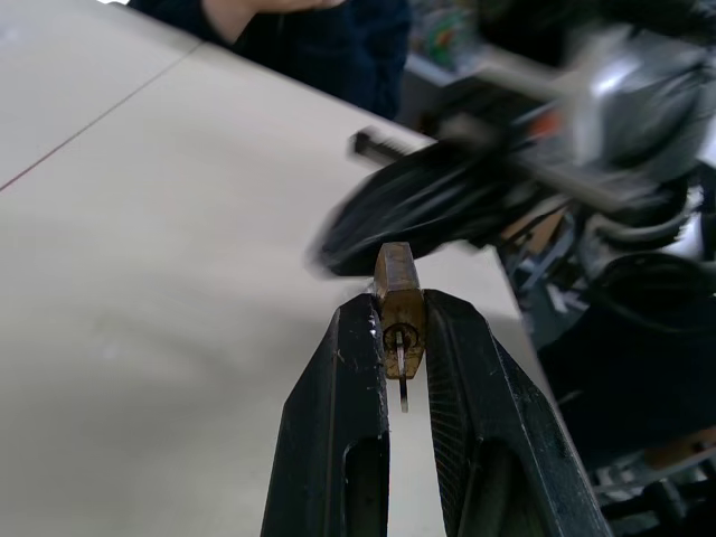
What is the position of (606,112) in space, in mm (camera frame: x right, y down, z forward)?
(89, -57, 156)

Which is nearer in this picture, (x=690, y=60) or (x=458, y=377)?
(x=458, y=377)

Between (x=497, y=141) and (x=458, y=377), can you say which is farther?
(x=497, y=141)

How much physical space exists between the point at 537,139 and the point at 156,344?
0.187 m

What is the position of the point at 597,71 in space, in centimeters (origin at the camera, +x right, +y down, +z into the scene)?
(8.0, -6.8, 14.6)

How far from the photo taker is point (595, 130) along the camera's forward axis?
0.152 metres

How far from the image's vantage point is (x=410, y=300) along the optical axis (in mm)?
95

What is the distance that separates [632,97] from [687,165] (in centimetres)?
6.2

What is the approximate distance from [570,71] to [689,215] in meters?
0.161

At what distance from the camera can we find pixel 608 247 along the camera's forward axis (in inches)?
11.07

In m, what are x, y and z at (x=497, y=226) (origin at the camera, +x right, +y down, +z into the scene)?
(0.048, -0.016, 0.152)

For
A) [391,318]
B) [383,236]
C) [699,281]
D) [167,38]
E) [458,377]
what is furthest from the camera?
[167,38]

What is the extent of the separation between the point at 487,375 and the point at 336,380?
0.076 ft

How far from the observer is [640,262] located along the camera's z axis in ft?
0.917

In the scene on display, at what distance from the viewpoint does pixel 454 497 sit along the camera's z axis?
6.5 cm

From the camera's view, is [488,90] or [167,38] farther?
[167,38]

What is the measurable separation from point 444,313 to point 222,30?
2.032 feet

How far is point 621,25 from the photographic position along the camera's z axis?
144 millimetres

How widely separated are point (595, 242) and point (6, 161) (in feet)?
1.215

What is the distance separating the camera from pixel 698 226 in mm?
285

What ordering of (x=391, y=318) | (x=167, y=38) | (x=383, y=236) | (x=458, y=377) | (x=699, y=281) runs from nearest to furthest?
(x=458, y=377)
(x=391, y=318)
(x=383, y=236)
(x=699, y=281)
(x=167, y=38)

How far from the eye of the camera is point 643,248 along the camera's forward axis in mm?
270

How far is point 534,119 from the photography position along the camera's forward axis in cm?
14.4
